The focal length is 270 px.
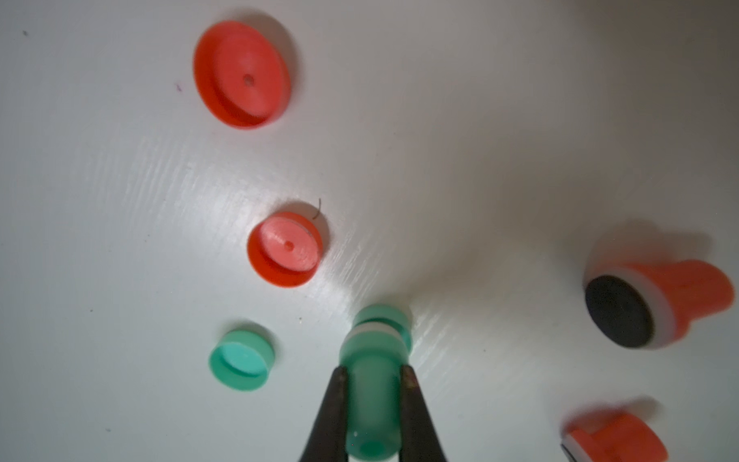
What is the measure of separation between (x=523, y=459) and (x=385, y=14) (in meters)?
0.197

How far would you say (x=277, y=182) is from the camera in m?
0.096

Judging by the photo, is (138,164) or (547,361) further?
(547,361)

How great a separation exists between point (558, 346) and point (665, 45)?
10.5 cm

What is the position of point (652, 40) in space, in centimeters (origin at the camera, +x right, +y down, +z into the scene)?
(8.3, -5.2, 7.8)

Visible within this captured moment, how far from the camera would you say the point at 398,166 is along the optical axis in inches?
3.66

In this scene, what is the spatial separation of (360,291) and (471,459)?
112 millimetres

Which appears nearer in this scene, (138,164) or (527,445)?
(138,164)

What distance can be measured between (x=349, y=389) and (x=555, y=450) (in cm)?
13.2

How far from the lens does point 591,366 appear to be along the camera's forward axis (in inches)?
4.70

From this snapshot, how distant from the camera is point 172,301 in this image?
115 millimetres

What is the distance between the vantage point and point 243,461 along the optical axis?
0.494 feet

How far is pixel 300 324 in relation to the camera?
118 millimetres

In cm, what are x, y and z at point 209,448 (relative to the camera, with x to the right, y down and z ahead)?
(-8.6, 10.9, 14.8)

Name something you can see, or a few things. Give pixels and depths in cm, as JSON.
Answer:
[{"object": "fitted green cap", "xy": [382, 315], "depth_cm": 10.9}, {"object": "white tabletop", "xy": [104, 204], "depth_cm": 10.1}, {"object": "small green plastic stamp", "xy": [375, 343], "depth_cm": 9.1}, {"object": "loose green round cap", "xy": [241, 358], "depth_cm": 12.4}]

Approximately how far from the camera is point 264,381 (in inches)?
4.81

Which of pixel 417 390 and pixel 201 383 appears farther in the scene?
pixel 201 383

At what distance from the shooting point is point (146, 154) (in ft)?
0.310
